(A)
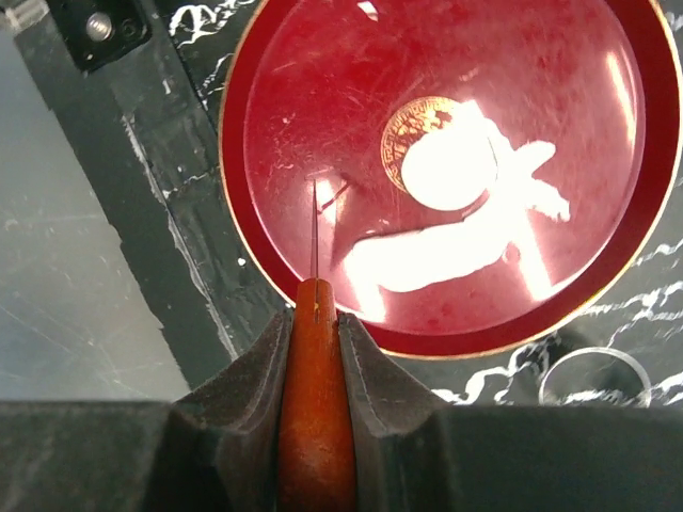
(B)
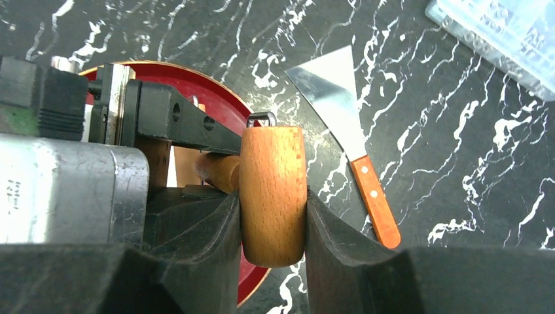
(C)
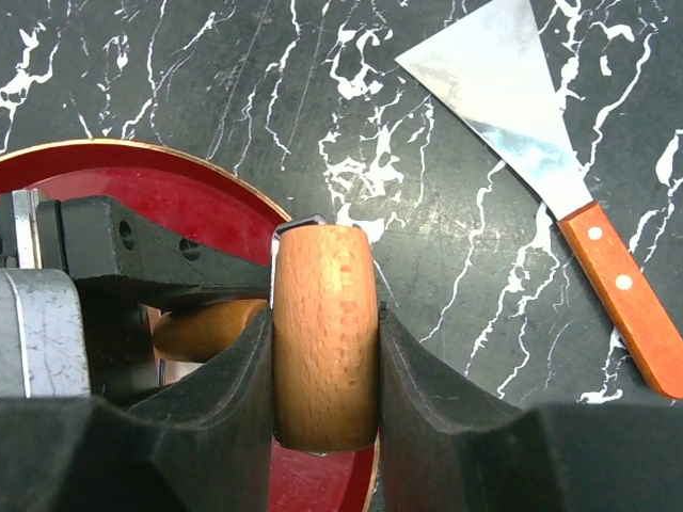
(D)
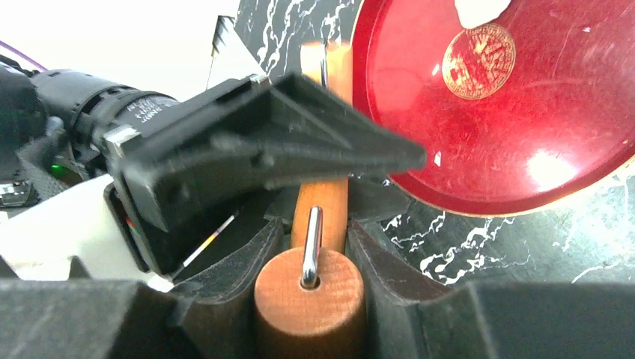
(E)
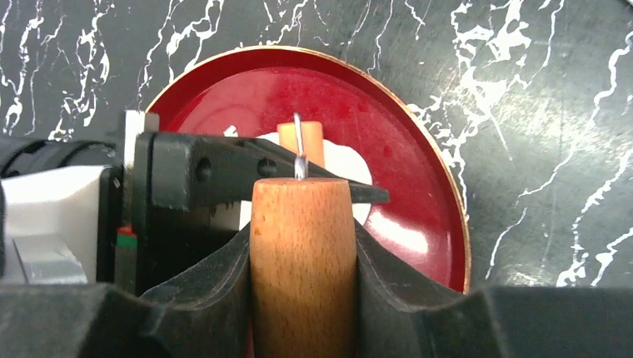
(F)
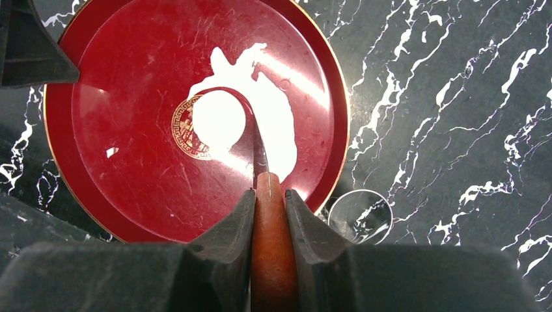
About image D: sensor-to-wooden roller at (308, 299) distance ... 88 mm.
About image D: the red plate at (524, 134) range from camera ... 296 mm.
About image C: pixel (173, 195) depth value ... 264 mm.
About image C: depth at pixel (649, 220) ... 262 mm.
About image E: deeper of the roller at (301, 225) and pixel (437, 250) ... Pixel (437, 250).
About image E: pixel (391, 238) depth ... 263 mm.
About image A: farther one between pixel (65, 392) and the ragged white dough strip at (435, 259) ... Pixel (65, 392).
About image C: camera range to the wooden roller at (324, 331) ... 119 mm.
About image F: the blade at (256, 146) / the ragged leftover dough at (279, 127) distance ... 33 mm.
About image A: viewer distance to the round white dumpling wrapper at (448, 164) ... 334 mm.
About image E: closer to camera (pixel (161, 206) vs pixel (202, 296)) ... Pixel (202, 296).
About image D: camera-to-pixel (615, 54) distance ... 243 mm.
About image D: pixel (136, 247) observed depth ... 137 mm.
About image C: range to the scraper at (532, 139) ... 260 mm.
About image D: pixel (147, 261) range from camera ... 139 mm.
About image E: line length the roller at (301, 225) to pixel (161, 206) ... 47 mm.
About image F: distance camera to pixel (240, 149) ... 309 mm.
